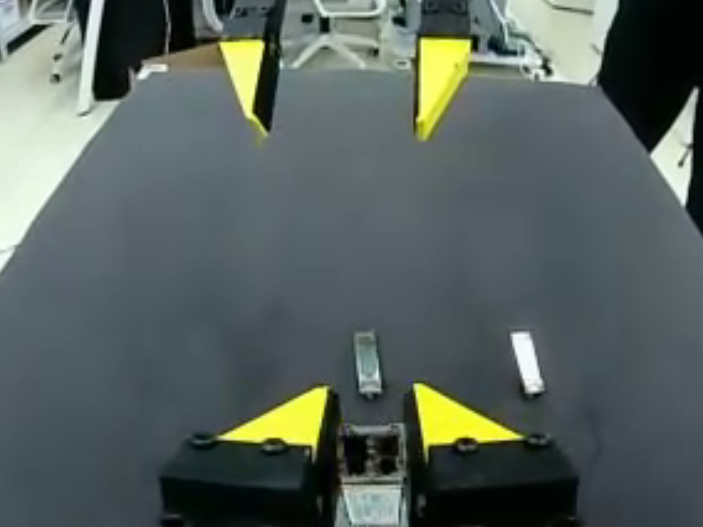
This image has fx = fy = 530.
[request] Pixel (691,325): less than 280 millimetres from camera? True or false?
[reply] false
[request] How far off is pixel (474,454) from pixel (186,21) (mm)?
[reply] Just about 2595 millimetres.
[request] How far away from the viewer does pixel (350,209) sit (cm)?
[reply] Approximately 47.8 centimetres.
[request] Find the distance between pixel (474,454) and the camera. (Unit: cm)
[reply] I'd say 8.3 centimetres.
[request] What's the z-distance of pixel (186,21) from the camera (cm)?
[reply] About 224.1 centimetres from the camera.
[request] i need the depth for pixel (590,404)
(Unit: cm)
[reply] Roughly 32.3 centimetres.
